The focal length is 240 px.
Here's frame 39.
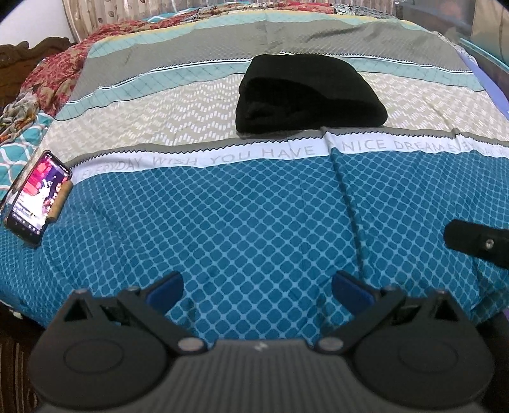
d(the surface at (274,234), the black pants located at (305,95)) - 19 centimeters
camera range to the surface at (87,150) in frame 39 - 36 centimeters
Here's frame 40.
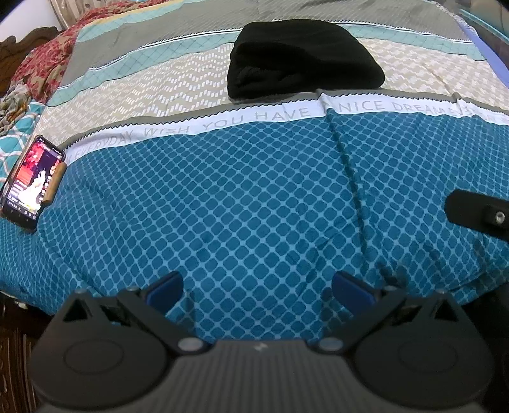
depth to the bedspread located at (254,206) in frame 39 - 24 centimeters
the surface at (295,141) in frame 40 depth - 24 centimeters
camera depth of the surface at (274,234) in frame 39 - 22 centimeters
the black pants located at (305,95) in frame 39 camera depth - 28 centimeters
